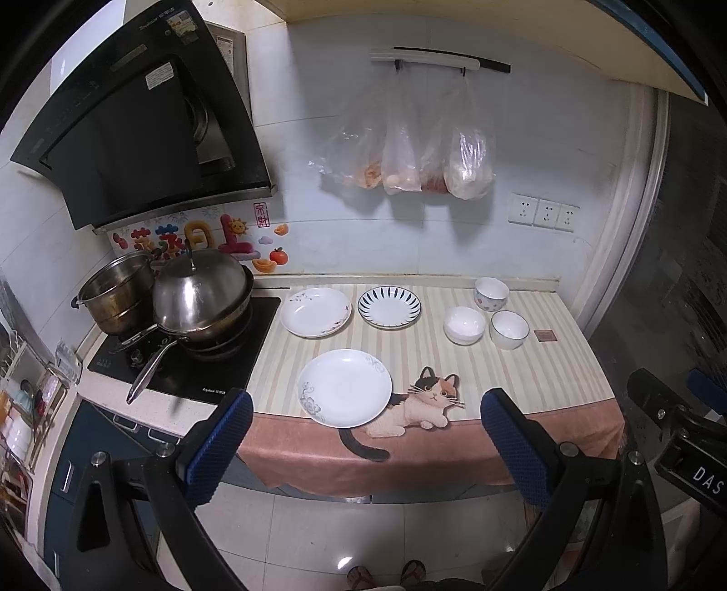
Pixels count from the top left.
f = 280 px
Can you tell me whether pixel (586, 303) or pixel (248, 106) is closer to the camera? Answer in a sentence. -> In this photo, of pixel (586, 303) and pixel (248, 106), the one closer to the camera is pixel (248, 106).
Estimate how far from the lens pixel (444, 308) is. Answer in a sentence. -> The range from the camera to pixel (444, 308) is 32.7 inches.
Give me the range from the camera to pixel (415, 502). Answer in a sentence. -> The camera is separated from pixel (415, 502) by 38.1 inches.
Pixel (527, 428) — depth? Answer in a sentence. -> The camera sees pixel (527, 428) at a depth of 3.1 inches.
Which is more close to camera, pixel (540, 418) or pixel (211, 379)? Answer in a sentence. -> From the camera's viewpoint, the closer of pixel (540, 418) and pixel (211, 379) is pixel (540, 418).
